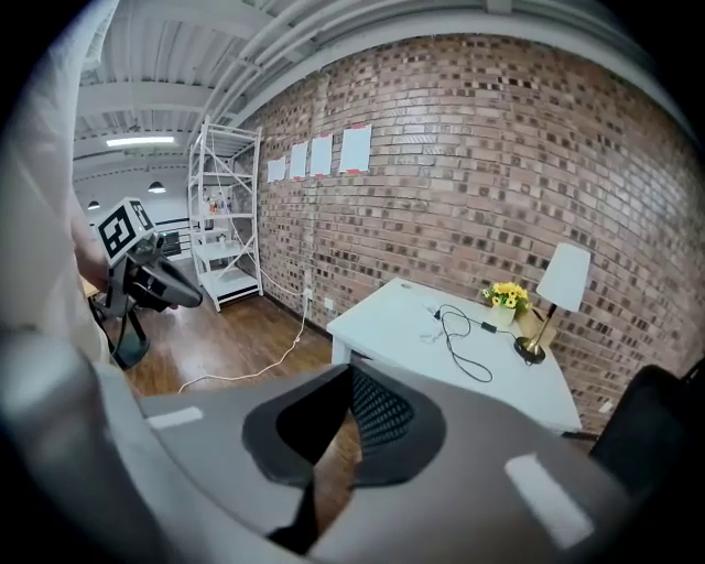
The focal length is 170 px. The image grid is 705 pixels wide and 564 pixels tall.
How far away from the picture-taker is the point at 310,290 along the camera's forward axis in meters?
1.444

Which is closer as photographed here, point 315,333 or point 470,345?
point 470,345

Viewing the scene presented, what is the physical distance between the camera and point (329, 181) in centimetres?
104.0

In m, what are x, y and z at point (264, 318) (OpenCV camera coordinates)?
(-0.912, 0.413, 1.607)

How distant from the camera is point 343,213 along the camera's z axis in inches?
41.45

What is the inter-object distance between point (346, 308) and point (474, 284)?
2.840 feet

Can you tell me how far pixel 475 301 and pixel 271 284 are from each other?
1912mm

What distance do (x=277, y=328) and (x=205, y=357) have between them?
696mm

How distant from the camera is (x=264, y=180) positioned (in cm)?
145.1

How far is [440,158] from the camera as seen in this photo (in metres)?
0.654

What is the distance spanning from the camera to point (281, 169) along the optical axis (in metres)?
1.277

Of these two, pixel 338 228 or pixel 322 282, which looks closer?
pixel 338 228

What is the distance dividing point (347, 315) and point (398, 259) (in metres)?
0.527

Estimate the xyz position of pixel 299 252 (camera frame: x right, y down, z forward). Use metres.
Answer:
(-0.458, -0.235, 1.398)

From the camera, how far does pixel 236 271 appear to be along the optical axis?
2206mm

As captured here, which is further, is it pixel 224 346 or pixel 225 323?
pixel 225 323

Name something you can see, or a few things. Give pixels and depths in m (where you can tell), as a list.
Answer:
- lamp [556, 291]
- white table [386, 321]: 0.542 m

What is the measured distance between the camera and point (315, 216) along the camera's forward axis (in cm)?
119.2
